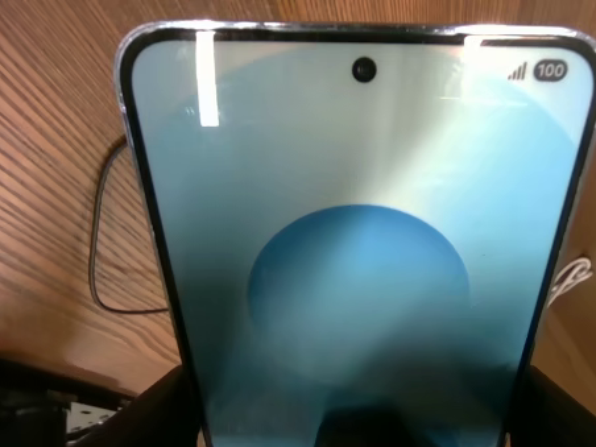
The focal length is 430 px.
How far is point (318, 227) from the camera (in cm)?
7.1
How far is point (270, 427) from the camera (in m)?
0.089
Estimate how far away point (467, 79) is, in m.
0.062
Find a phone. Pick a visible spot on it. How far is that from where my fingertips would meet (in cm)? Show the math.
Where the fingertips would meet: pixel (355, 389), depth ≈ 9.5 cm
Phone: pixel (360, 153), depth ≈ 6.5 cm
Ahead = object depth − fingertip depth = 6.5 − 9.5 = -3.0 cm
Right of the fingertips ≈ 0.1 cm
Down from the fingertips ≈ -4.7 cm
Distance = √(ahead² + right² + down²) = √((-3.0)² + 0.1² + (-4.7)²) = 5.6 cm
